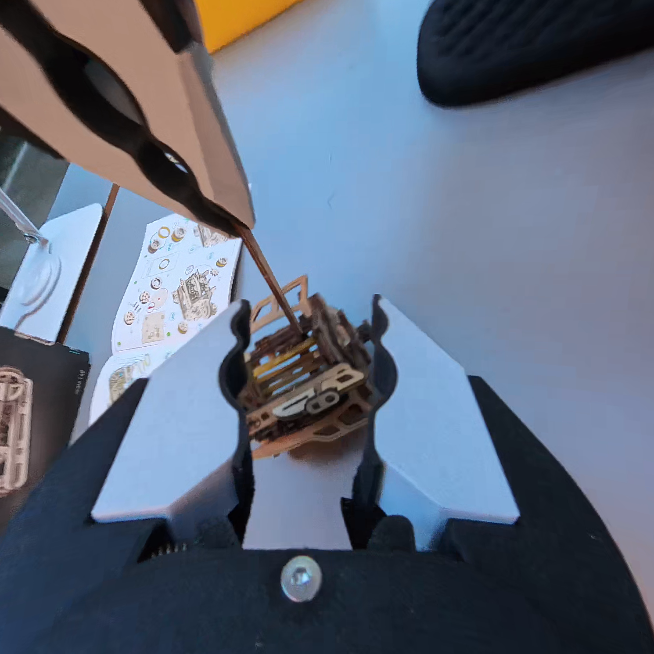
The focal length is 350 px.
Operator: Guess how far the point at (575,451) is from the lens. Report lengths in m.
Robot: 0.158 m.
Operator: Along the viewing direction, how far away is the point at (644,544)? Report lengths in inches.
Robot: 5.5 in.
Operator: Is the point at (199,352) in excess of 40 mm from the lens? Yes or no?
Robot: Yes.
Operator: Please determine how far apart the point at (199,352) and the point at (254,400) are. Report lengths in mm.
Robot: 63 mm.
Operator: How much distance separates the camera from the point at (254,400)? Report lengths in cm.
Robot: 15.8 cm.
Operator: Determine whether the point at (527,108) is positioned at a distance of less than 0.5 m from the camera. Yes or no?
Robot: Yes.
